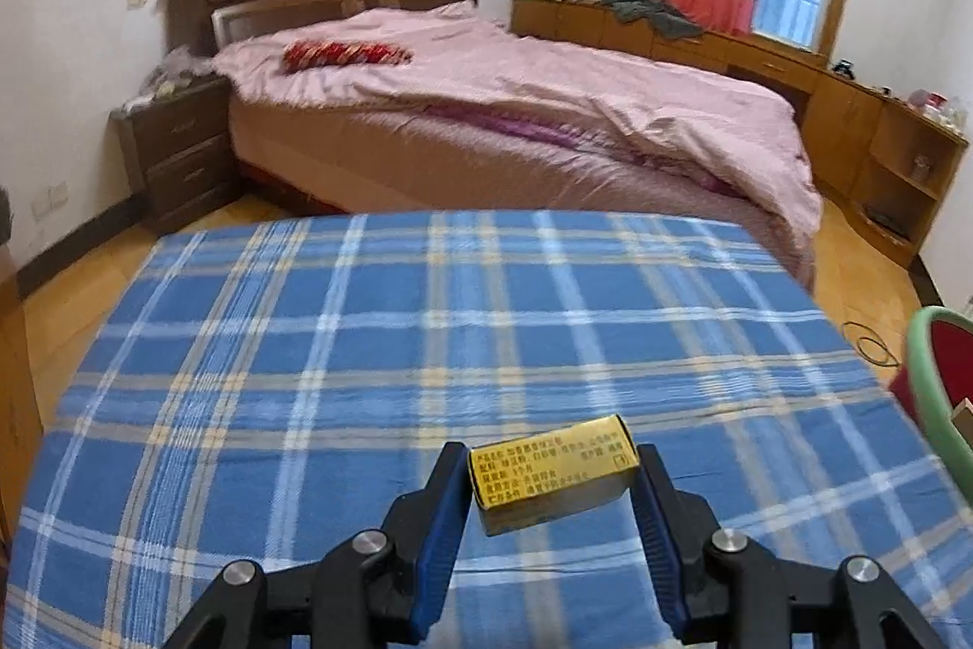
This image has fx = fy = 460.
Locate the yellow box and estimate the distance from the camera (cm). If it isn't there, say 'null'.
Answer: (554, 470), 10.4 cm
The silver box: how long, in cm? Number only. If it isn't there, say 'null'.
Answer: null
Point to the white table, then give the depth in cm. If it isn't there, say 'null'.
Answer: null
